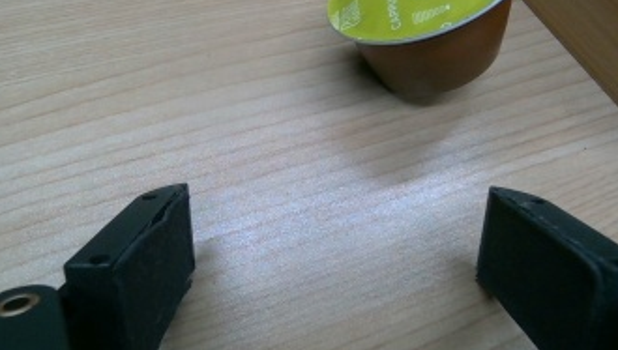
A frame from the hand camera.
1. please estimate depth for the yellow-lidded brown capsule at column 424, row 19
The yellow-lidded brown capsule at column 424, row 19 sits about 4.0 inches away.
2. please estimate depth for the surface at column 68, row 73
The surface at column 68, row 73 sits about 5.4 inches away.
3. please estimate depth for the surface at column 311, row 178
The surface at column 311, row 178 sits about 4.7 inches away.
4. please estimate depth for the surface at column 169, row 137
The surface at column 169, row 137 sits about 4.9 inches away.
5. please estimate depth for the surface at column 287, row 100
The surface at column 287, row 100 sits about 5.3 inches away.
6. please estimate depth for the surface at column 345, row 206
The surface at column 345, row 206 sits about 4.6 inches away.
